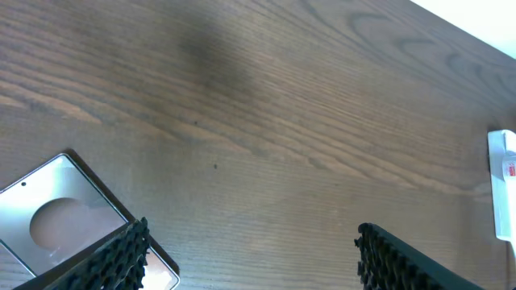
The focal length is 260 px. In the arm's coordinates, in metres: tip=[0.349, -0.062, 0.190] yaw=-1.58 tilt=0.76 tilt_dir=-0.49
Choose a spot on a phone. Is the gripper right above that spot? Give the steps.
Phone: at (60, 214)
Where the gripper would land: (182, 212)
Error right in the picture ≈ -0.104 m
Error up in the picture ≈ -0.001 m
Picture right, in the arm's axes = (cos(yaw), sin(yaw)) = (cos(-1.58), sin(-1.58)) = (-0.009, -1.000)
Picture up, in the arm's axes = (-sin(yaw), cos(yaw)) = (1.000, -0.009)
Move = error right × picture right + error up × picture up = -0.104 × (-0.009, -1.000) + (-0.001) × (1.000, -0.009) = (0.000, 0.104) m
Target = tip + move = (0.349, -0.062) + (0.000, 0.104) = (0.349, 0.042) m
Length of the move = √(0.000² + 0.104²) = 0.104 m
Lined up (within 0.02 m)? 0.104 ≥ 0.02, so no
